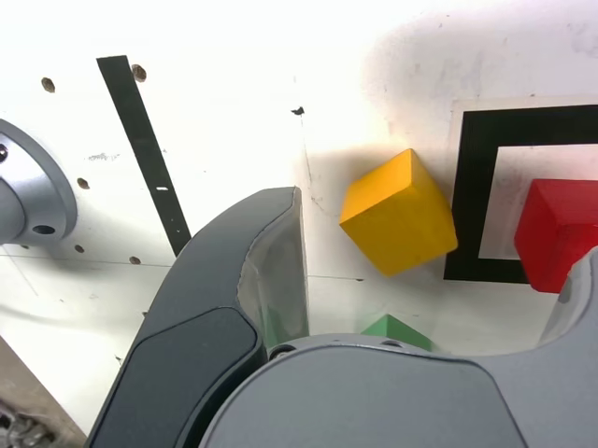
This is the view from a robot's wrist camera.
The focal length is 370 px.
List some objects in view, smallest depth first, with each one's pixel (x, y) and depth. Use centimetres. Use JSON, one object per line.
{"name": "red cube", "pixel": [558, 225], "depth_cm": 15.3}
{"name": "yellow cube", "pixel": [396, 214], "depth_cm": 16.6}
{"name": "green block", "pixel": [389, 327], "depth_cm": 25.2}

